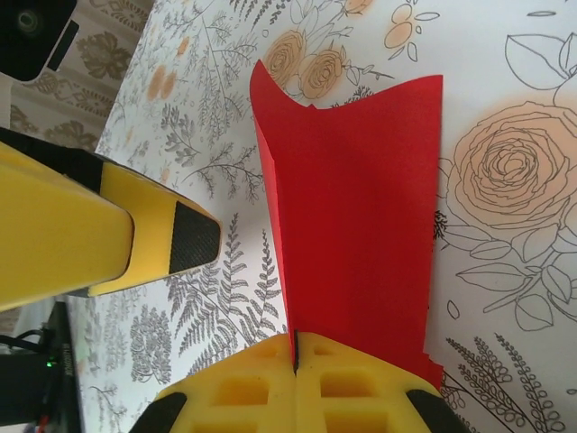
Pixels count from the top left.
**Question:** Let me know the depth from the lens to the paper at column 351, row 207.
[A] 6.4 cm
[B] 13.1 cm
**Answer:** [B]

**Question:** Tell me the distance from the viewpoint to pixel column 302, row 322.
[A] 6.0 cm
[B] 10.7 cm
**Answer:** [B]

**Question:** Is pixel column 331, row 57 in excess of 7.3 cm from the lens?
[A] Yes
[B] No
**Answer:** [A]

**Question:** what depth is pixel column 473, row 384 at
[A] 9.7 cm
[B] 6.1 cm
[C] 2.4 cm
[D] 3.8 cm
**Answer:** [A]

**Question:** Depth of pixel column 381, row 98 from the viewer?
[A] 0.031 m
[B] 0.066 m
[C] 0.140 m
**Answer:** [C]

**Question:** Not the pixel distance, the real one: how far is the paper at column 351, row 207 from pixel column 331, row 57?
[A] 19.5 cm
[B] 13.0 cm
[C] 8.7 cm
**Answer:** [C]

